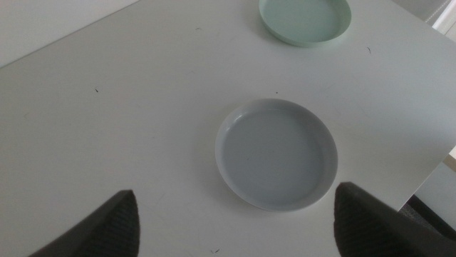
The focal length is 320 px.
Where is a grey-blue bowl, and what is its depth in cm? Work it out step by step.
Position in the image: (277, 153)
Edges: (215, 155), (337, 155)
Span in the image = 337 - 215 = 122 px
Actual span: about 18.3 cm
Depth = focal length * actual span / span in the image = 320 * 18.3 / 122 = 48.0 cm
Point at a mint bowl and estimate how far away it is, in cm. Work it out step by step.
Position in the image: (306, 18)
Edges: (263, 23), (350, 23)
Span in the image = 350 - 263 = 87 px
Actual span: about 17.9 cm
Depth = focal length * actual span / span in the image = 320 * 17.9 / 87 = 65.8 cm
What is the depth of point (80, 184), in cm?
47.1
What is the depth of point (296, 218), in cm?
45.9
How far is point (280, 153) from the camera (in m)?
0.508
